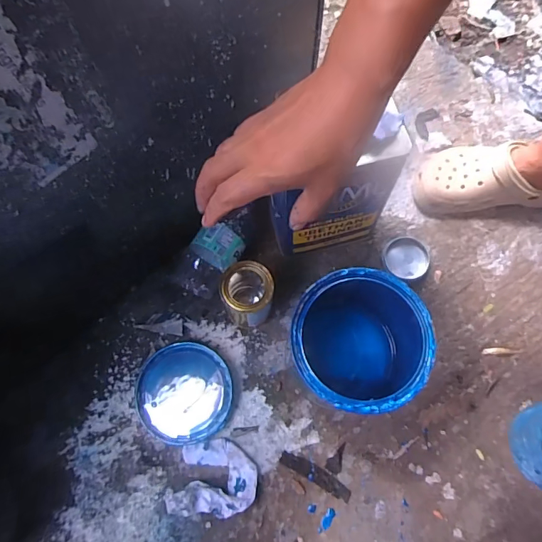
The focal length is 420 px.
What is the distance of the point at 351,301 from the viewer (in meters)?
0.69

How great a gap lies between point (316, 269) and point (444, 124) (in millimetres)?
382

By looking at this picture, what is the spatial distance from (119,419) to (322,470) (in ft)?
1.04

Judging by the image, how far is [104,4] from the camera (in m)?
0.32

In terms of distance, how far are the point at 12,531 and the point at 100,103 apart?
591 mm

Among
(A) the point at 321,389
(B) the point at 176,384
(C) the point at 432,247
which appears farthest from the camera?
(C) the point at 432,247

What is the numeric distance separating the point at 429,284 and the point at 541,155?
25.3 cm

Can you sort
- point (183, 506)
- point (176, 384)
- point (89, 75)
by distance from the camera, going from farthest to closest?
point (176, 384)
point (183, 506)
point (89, 75)

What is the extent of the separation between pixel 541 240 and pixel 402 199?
242 mm

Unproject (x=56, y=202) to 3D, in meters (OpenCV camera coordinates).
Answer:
(-0.212, -0.068, 0.417)

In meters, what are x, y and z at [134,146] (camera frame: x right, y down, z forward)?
(-0.142, -0.129, 0.438)

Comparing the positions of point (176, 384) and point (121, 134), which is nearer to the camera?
point (121, 134)

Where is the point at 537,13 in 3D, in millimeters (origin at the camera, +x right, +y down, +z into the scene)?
(576, -557, 910)

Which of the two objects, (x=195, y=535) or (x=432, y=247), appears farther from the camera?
(x=432, y=247)

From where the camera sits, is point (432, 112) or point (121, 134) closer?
point (121, 134)

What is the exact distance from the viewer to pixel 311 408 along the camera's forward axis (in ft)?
2.11

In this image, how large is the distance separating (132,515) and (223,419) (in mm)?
181

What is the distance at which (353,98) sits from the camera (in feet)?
0.92

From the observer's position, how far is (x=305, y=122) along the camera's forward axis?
29.8 cm

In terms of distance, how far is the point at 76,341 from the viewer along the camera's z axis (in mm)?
673

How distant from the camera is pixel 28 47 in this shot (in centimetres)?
29.9

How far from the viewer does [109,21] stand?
329 mm

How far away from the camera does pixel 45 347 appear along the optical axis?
0.66 m
